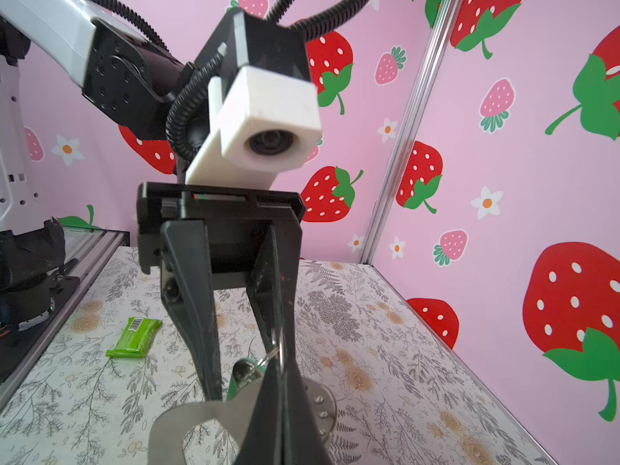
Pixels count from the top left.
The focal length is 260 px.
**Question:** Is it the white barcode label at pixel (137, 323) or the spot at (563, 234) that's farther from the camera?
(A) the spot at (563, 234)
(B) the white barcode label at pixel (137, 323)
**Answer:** (A) the spot at (563, 234)

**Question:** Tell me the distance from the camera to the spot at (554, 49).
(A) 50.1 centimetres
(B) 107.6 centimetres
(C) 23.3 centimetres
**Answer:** (A) 50.1 centimetres

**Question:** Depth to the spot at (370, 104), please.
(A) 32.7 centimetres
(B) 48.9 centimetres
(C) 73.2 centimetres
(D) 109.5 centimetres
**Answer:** (C) 73.2 centimetres

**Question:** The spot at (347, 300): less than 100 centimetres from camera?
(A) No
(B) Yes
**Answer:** (B) Yes

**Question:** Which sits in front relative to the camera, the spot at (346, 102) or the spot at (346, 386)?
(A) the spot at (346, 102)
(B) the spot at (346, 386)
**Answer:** (B) the spot at (346, 386)

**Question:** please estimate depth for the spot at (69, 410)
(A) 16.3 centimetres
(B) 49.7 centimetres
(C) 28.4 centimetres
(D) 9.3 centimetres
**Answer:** (C) 28.4 centimetres

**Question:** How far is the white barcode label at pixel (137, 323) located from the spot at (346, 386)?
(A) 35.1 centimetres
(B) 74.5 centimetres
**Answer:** (A) 35.1 centimetres

